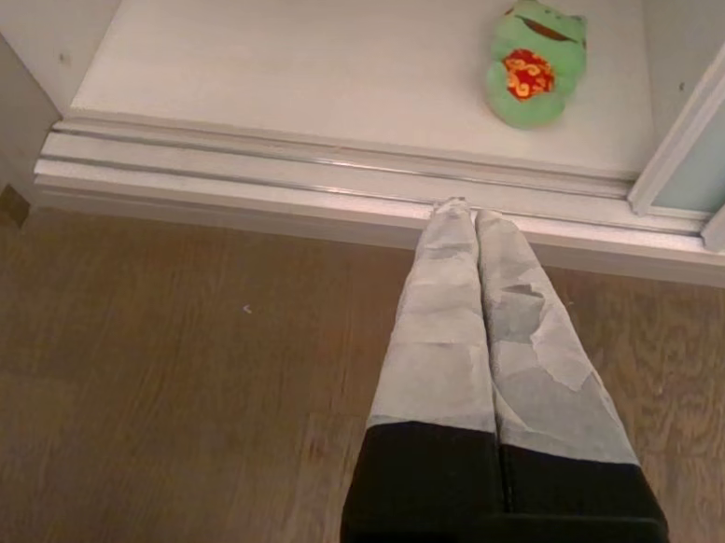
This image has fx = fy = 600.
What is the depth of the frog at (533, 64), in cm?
76.9
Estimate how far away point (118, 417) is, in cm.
68.2
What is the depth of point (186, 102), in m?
0.781
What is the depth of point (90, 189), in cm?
75.5
